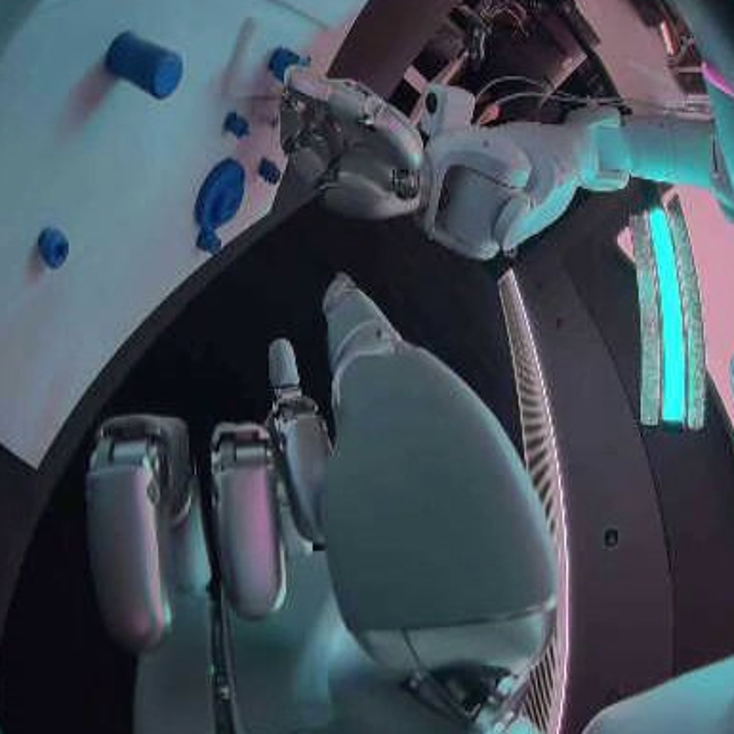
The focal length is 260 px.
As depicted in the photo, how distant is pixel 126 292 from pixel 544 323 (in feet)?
7.841

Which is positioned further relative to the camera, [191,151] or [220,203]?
[220,203]

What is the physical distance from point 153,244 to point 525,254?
3.013 m

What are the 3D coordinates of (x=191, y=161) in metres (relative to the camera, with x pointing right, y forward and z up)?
(-0.132, 0.150, 0.133)

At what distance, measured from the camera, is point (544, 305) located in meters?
1.919

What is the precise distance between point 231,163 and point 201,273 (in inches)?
5.68

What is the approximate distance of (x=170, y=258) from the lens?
0.195 m

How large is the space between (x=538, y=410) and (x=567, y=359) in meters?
0.379

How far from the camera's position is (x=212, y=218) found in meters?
0.210

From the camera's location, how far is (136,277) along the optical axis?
0.157 metres

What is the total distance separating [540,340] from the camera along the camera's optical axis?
181.3 cm

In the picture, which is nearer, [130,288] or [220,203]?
[130,288]

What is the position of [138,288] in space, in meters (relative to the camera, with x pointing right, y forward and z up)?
(-0.195, 0.166, 0.060)

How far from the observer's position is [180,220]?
17.8 cm

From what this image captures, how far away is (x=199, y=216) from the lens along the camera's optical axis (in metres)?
0.196

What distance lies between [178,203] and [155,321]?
5.43 inches

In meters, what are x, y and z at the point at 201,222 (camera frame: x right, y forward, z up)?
(-0.154, 0.201, 0.114)

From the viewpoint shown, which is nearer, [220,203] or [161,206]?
[161,206]

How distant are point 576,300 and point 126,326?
243.6 centimetres

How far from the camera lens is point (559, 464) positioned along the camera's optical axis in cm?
127.9

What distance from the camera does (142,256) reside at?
15.2 centimetres
